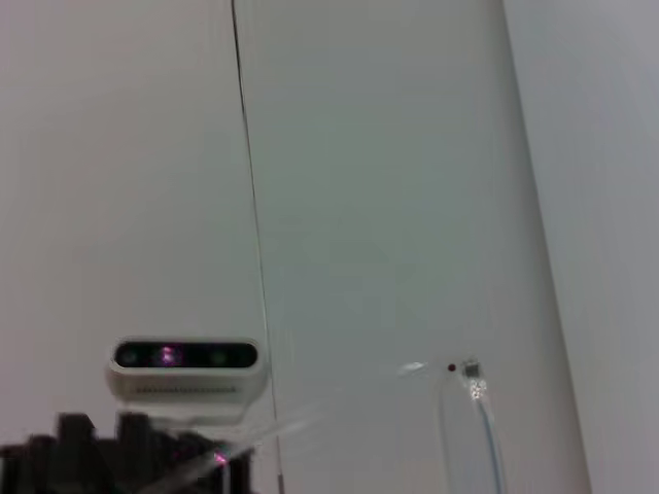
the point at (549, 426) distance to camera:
74.2 cm.
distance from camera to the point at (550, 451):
73.9 cm.
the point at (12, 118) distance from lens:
71.4 cm.
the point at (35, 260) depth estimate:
69.5 cm.
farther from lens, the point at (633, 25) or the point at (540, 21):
The point at (540, 21).
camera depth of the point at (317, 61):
76.6 cm.
